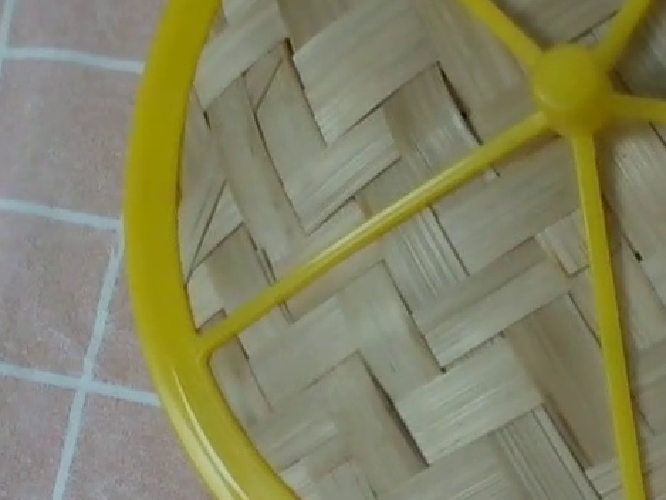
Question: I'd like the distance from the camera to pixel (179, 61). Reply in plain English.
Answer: About 32 cm from the camera.

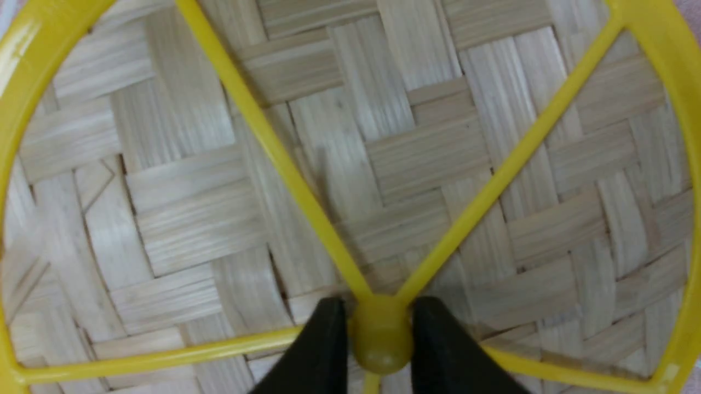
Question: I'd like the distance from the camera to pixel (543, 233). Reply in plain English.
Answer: About 13 cm from the camera.

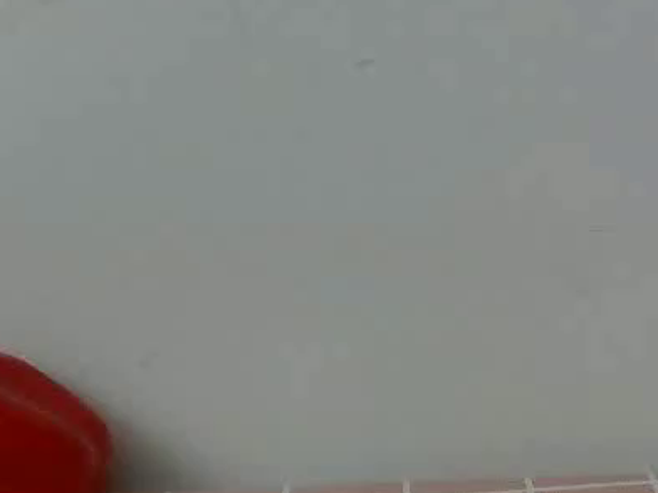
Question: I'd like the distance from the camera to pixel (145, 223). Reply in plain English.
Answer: About 59 cm from the camera.

